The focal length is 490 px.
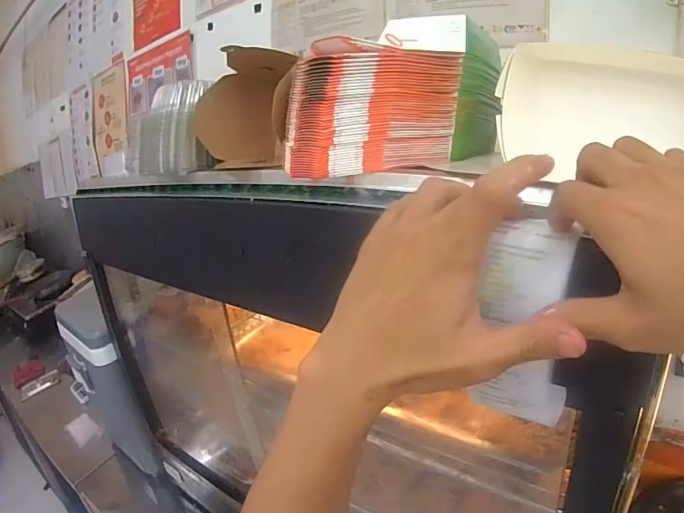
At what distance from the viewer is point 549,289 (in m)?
0.25

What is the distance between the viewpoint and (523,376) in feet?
0.84

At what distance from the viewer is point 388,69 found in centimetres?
35.2

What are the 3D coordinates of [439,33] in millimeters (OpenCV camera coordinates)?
(82, -227, 451)

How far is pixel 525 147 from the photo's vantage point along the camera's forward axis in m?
0.41

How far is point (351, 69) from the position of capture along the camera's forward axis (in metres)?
0.35

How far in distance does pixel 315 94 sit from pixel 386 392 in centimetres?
23.6

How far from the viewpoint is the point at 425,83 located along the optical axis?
38.7cm

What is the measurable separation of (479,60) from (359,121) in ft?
0.58

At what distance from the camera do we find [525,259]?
25.8cm

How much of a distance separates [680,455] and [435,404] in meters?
0.58

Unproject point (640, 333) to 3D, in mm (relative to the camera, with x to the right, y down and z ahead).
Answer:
(124, 29, 177)

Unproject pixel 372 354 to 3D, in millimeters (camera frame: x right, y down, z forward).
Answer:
(15, 47, 233)

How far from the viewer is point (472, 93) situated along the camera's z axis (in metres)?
0.45

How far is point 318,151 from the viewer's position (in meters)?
0.37

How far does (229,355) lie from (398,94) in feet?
1.17
